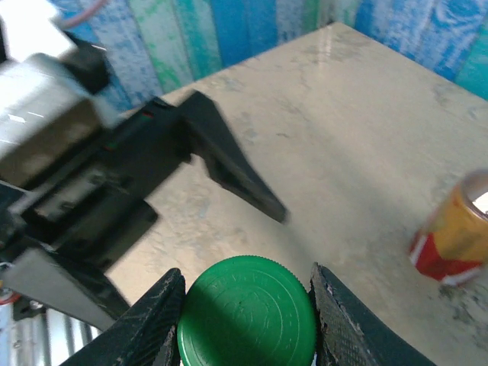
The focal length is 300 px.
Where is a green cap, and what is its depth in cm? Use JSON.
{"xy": [248, 313], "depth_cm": 8.2}
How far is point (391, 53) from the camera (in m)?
0.639
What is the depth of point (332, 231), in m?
0.414
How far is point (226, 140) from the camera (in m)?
0.163
